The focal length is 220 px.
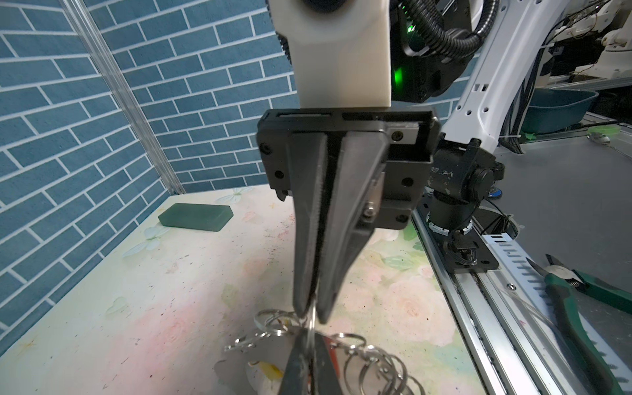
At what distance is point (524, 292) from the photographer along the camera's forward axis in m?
0.294

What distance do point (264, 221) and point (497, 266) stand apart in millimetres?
434

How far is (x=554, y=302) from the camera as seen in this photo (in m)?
0.267

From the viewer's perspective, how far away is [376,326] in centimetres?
29.5

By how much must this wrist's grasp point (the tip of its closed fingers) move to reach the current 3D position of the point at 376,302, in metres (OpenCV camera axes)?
(0.101, 0.066, 0.225)

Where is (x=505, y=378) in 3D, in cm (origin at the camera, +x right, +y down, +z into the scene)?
(21.0, 15.8, 23.2)

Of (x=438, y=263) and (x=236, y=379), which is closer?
(x=236, y=379)

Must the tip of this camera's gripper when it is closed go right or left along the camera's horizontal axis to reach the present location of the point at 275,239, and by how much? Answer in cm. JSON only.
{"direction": "left", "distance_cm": 6.6}

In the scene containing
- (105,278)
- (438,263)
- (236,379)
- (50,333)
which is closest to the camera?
(236,379)

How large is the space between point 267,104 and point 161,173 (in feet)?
1.374

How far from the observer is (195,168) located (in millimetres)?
736

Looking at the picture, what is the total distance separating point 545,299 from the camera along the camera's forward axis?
0.282 meters

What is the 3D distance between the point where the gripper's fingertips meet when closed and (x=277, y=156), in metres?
0.087

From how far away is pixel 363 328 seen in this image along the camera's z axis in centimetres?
29.6

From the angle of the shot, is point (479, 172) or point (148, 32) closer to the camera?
point (479, 172)

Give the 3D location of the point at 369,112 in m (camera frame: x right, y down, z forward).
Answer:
(0.031, -0.049, 0.111)

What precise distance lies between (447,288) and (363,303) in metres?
0.121

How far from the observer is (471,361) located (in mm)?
250

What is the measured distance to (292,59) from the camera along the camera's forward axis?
100 millimetres

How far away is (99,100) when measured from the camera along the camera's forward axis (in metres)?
0.567

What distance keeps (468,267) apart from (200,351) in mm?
401

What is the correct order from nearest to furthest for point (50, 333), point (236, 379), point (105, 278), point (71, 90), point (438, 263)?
point (236, 379) → point (438, 263) → point (50, 333) → point (105, 278) → point (71, 90)

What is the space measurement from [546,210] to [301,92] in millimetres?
514

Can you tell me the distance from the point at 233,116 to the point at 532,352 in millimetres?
722

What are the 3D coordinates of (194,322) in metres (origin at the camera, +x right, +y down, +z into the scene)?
(-0.177, 0.155, 0.349)

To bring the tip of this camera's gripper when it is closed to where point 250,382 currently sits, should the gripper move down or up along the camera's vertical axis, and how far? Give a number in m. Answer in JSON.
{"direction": "down", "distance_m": 0.138}

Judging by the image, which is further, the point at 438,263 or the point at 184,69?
the point at 184,69
